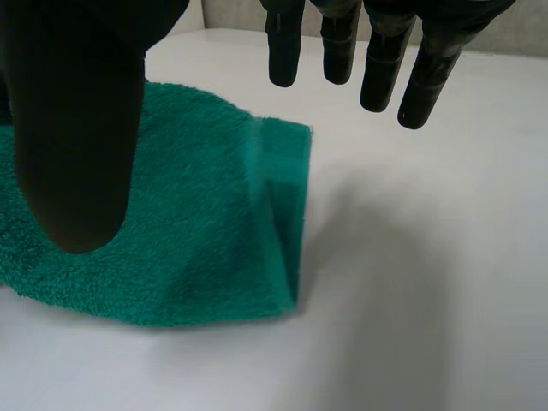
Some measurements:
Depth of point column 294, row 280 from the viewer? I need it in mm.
~171mm.
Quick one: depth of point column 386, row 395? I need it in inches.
~5in.
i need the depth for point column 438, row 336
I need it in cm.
~15cm.
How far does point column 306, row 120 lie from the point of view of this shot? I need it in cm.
~37cm.
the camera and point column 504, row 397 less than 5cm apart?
No.
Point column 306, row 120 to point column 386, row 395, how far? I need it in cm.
~29cm.
